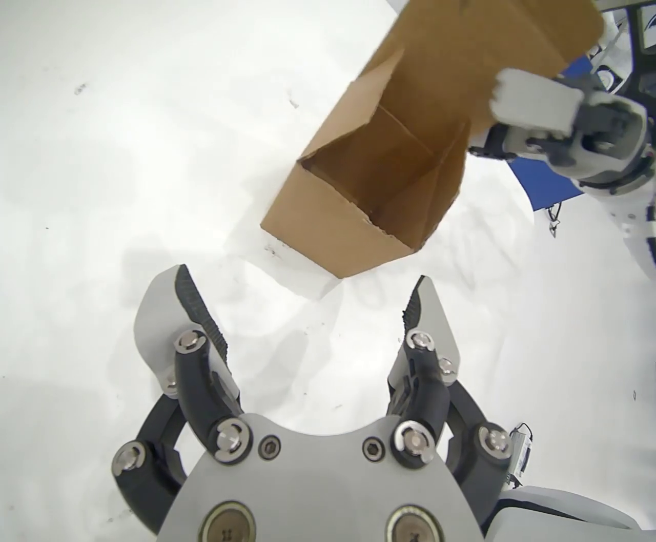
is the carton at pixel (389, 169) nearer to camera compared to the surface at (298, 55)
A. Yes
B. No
A. Yes
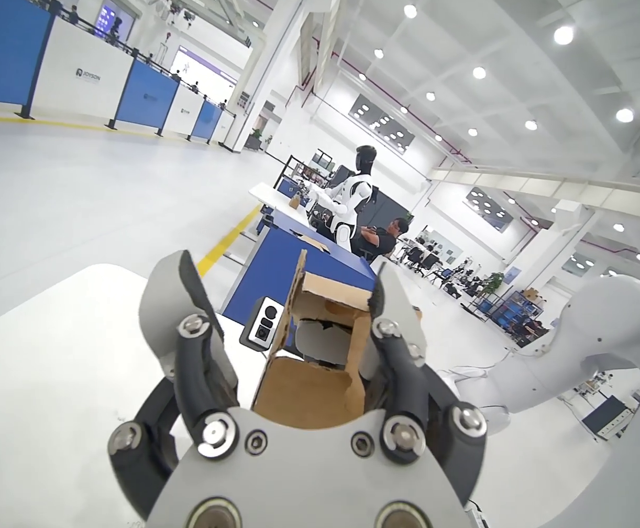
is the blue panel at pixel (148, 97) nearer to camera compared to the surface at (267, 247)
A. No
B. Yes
A. No
